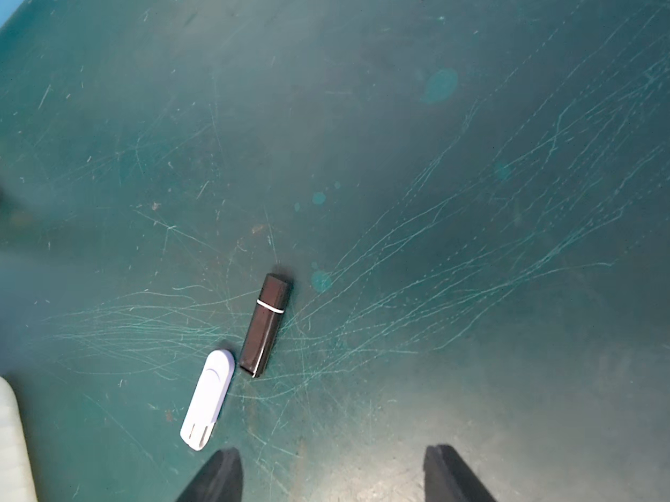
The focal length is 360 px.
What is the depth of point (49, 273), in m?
0.320
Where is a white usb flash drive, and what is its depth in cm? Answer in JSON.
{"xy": [215, 378], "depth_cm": 22.7}
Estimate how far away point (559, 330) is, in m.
0.162
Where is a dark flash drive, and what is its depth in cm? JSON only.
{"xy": [272, 300], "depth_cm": 21.4}
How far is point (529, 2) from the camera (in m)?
0.181
